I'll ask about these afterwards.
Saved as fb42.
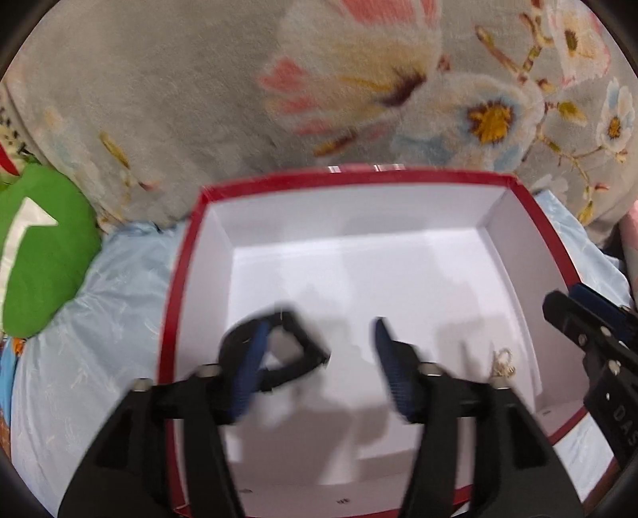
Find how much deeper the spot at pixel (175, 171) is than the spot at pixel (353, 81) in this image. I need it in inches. 3.2 in
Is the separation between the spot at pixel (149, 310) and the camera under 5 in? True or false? false
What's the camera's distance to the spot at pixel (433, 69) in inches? 6.6 in
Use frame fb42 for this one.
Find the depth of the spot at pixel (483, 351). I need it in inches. 7.3 in
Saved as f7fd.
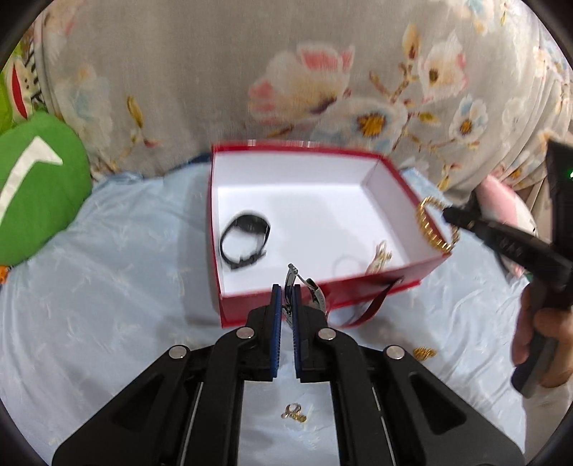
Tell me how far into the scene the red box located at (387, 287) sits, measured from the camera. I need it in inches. 10.0 in
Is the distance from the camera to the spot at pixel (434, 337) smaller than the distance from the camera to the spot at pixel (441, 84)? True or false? true
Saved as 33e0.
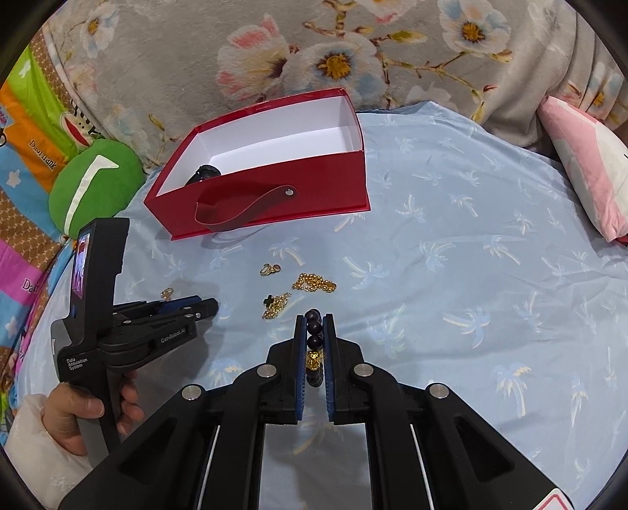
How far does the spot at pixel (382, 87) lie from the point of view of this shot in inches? 16.3 in
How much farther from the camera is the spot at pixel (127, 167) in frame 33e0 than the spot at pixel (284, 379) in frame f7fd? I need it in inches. 13.3 in
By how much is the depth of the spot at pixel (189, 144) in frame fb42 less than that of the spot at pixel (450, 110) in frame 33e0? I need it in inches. 6.3 in
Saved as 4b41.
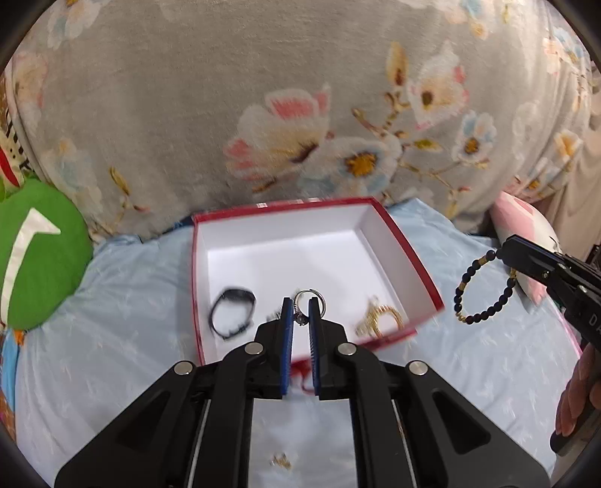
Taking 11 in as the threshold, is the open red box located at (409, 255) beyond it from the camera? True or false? true
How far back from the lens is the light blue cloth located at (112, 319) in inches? 11.4 in
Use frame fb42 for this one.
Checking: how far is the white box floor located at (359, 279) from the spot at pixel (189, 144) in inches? 9.8 in
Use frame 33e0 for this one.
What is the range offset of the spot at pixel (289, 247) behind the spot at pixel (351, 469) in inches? 6.5 in
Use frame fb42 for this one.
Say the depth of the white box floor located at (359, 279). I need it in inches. 9.4 in
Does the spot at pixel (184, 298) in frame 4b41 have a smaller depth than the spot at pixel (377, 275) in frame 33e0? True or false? false
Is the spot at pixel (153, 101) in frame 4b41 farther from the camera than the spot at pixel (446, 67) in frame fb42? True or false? true
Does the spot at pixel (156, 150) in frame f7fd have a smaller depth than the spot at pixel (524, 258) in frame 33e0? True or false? false
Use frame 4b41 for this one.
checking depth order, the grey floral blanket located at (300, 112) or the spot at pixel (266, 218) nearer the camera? the grey floral blanket located at (300, 112)
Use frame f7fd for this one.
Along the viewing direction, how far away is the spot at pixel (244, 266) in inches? 11.1 in
